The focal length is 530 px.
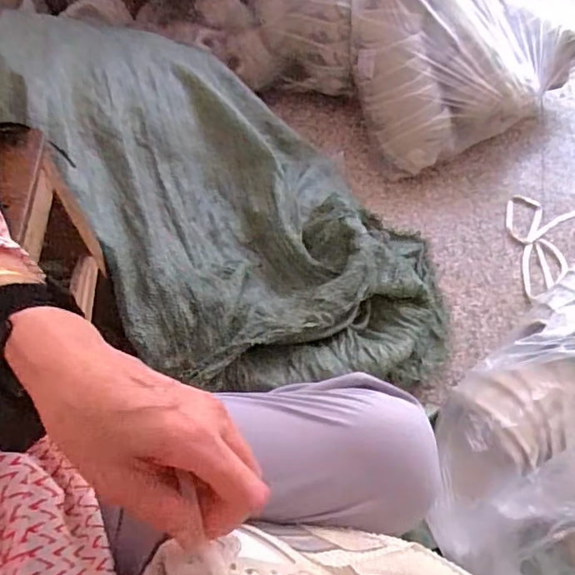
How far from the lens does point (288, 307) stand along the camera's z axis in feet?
2.717

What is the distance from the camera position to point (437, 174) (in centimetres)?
108.2

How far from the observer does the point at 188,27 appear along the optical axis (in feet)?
3.525

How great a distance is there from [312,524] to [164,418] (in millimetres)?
144

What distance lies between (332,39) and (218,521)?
1.001 meters

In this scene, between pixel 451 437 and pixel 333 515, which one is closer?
pixel 333 515

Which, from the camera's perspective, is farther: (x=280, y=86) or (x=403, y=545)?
(x=280, y=86)

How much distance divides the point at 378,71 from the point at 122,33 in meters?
0.461

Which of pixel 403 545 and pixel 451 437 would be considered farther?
pixel 451 437

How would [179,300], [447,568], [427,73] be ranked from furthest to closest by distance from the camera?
[427,73], [179,300], [447,568]

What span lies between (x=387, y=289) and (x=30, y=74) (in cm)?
61.1

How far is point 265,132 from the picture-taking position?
100.3 cm

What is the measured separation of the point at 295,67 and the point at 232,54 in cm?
13.3

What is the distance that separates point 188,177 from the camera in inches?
34.70

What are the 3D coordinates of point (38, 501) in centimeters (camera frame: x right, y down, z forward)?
(-15.1, 13.1, 33.1)

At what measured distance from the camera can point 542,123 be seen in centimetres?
114.8

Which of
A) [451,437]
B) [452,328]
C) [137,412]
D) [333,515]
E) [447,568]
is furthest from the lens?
[452,328]

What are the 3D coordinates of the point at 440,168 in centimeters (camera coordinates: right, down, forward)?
(32.2, -24.5, 108.6)

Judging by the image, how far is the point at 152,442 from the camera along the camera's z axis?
0.272 meters

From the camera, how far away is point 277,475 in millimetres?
344

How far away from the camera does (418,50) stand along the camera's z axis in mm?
992

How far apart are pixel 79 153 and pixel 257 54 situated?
0.505m

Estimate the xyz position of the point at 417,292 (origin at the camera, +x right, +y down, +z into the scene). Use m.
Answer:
(0.215, 0.010, 0.853)
